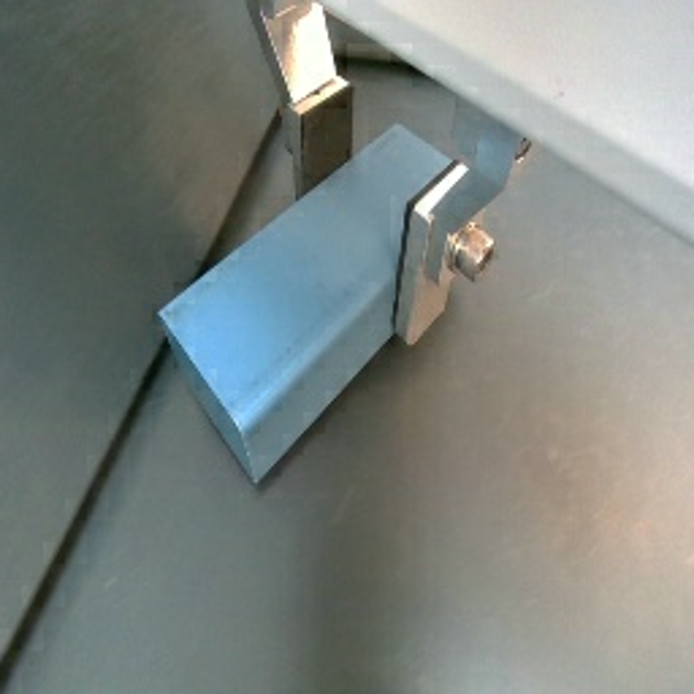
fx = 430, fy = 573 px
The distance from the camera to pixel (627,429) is 0.13 m.
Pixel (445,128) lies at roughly 0.22 m from the camera.
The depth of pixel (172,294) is 0.15 m.
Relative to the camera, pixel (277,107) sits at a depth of 0.22 m.
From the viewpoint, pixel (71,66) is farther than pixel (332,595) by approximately 0.03 m.
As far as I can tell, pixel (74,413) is 0.12 m from the camera.
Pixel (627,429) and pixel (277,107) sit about 0.19 m from each other.
